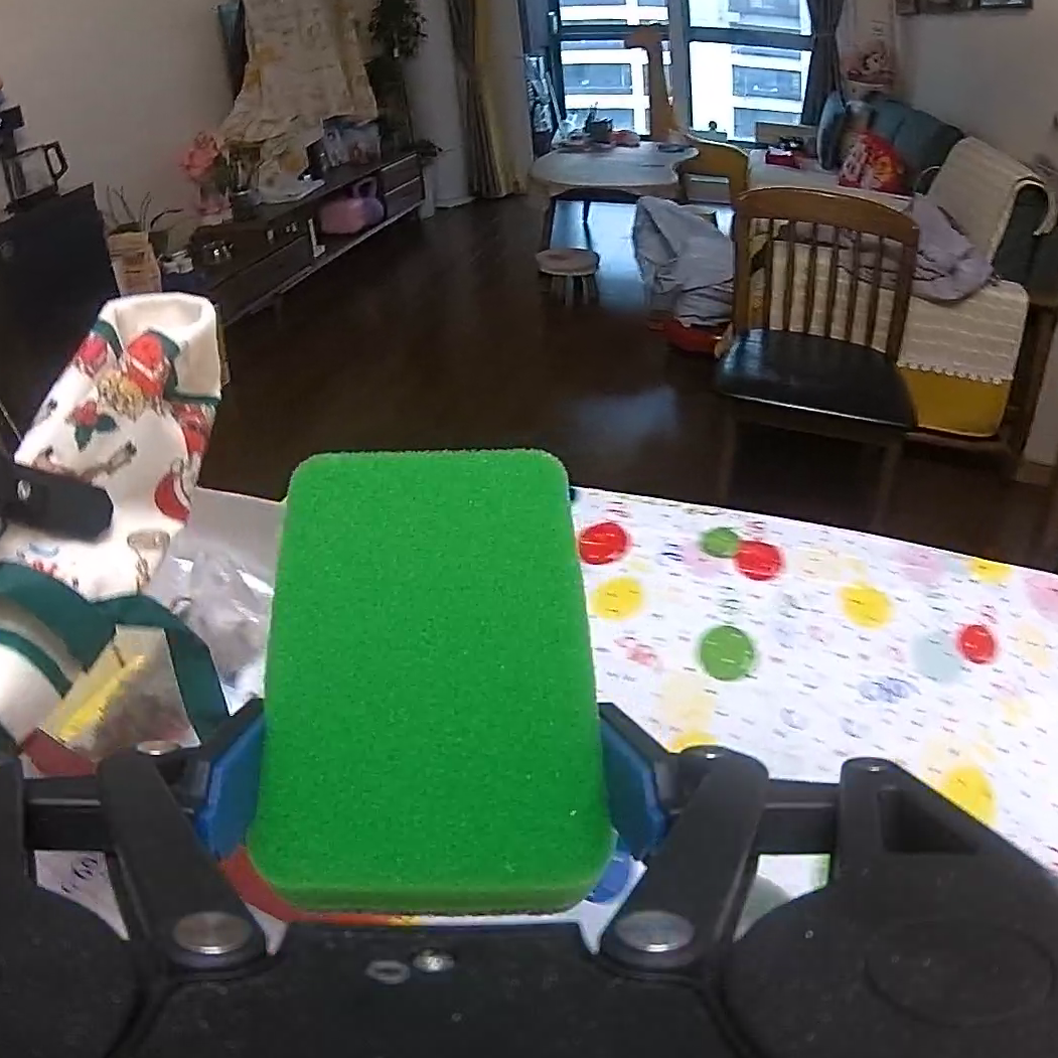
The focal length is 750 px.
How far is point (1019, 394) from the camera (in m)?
1.487
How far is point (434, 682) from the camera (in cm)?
13.5
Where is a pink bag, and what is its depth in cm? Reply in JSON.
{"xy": [353, 211], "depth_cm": 345.8}
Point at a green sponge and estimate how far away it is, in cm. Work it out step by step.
Pixel: (432, 757)
Opposite edges: (266, 686), (593, 680)
Size in pixels = sqrt((593 - 266)^2 + (686 - 680)^2) = 327 px
True size ≈ 6.0 cm
Distance = focal length * true size / size in pixels = 750 * 6.0 / 327 = 13.8 cm
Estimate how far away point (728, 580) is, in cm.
52.6
